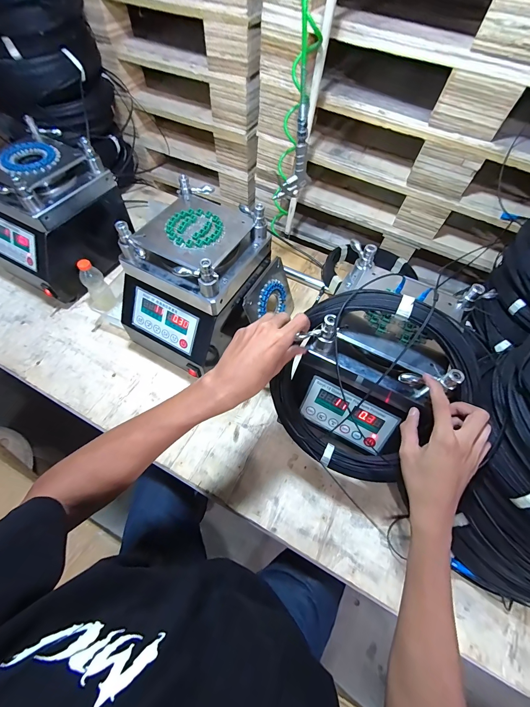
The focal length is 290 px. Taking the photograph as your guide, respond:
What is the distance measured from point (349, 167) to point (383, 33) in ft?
0.818

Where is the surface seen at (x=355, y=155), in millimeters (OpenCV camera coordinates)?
(247, -542, 796)

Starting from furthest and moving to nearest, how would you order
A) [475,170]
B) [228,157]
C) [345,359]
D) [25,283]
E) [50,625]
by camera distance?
1. [228,157]
2. [25,283]
3. [475,170]
4. [345,359]
5. [50,625]

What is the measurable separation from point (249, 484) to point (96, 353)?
1.578 feet

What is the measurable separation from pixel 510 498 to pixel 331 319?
1.099 feet

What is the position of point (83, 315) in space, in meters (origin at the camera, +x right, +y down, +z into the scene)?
(-0.481, -0.101, 0.772)

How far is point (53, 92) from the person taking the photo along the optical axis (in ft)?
2.471

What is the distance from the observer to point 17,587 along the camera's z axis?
0.715 ft

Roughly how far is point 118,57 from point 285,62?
567 mm

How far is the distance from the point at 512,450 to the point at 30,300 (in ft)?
3.474

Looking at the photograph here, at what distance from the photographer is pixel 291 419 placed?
1.600 feet

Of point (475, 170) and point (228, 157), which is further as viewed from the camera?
point (228, 157)

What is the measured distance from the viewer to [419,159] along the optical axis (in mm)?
708

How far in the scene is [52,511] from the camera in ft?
1.027

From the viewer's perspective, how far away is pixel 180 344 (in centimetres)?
59.0

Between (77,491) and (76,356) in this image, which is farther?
(76,356)

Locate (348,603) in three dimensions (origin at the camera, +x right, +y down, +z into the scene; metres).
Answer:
(0.319, 0.952, 1.110)

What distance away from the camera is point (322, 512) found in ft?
1.830

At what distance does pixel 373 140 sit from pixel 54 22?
868mm

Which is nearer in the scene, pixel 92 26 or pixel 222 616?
pixel 222 616

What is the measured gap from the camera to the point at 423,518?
340 mm

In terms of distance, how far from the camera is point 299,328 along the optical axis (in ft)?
1.215

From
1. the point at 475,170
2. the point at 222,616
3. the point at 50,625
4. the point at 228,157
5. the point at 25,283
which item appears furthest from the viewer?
the point at 228,157
